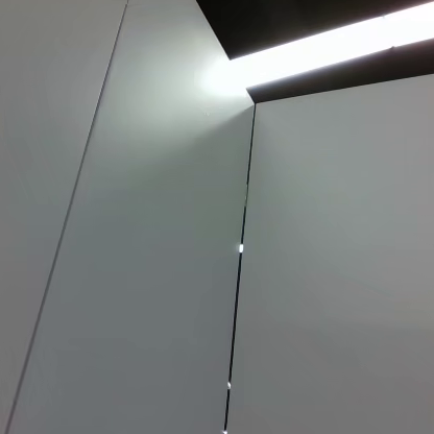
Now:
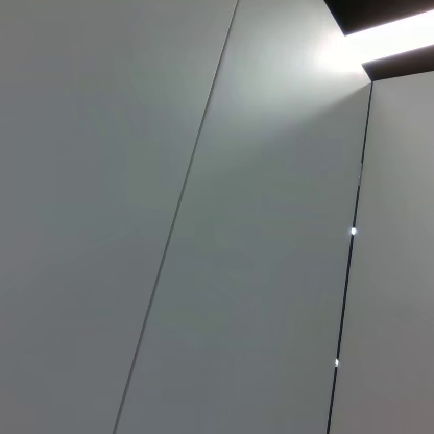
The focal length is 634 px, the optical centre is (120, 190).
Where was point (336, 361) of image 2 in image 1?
[228, 383]
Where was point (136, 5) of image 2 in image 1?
[14, 14]
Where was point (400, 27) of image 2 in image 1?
[278, 54]
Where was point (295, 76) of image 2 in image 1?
[183, 96]
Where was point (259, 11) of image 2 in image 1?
[145, 29]
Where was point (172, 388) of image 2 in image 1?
[58, 431]
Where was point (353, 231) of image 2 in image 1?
[240, 247]
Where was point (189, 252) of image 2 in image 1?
[76, 280]
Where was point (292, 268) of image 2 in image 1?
[183, 291]
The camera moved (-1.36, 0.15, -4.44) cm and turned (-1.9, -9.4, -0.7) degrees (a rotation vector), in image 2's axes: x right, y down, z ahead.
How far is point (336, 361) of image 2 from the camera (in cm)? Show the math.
In image 1: (228, 383)
Lens distortion: small
With the camera's turn undone = (228, 383) rotated by (1.9, 9.4, 0.7) degrees = (335, 370)
Parallax in y = 370 - 361 = 9 px, too small to triangulate
Depth by eye ~ 91.3 cm
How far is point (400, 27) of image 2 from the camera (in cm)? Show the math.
In image 1: (278, 54)
Lens distortion: small
With the camera's turn undone = (278, 54) rotated by (1.9, 9.4, 0.7) degrees = (398, 26)
Parallax in x = 398 - 400 = -2 px, too small to triangulate
Depth by eye ~ 246.9 cm
